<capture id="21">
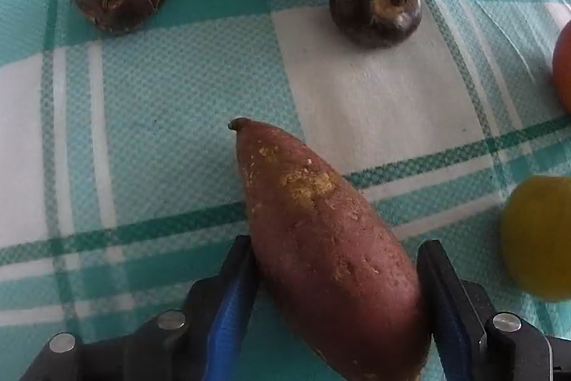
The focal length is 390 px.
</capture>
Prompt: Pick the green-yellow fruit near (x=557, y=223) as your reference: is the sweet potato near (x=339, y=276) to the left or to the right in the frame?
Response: left

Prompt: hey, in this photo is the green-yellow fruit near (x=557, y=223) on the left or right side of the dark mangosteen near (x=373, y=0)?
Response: right

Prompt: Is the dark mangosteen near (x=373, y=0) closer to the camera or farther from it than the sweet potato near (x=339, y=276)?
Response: farther

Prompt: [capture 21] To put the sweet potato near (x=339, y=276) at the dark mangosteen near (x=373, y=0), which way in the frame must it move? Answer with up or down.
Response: up

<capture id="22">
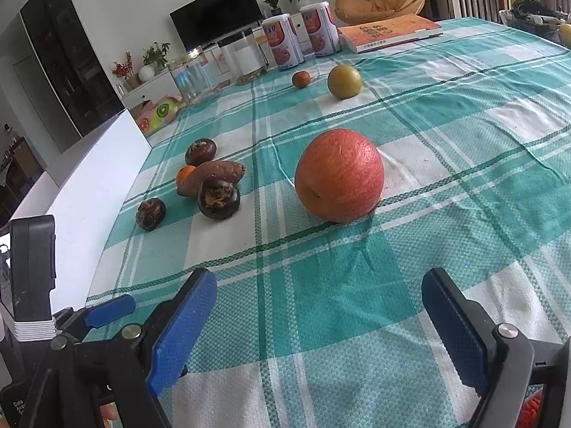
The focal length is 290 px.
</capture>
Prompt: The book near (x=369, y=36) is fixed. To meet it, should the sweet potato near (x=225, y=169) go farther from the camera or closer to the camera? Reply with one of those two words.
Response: farther

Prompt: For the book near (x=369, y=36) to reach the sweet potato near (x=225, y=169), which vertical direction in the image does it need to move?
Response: down

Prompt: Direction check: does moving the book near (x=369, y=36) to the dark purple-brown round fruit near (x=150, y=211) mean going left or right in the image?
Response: left

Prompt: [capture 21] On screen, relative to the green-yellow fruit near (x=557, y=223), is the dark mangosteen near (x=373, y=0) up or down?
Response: up

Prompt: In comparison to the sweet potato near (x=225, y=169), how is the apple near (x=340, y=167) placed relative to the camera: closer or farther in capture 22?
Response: closer

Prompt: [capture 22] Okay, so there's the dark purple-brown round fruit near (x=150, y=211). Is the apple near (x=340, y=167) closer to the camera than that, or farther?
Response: closer

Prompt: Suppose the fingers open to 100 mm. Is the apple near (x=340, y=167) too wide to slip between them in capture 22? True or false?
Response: false

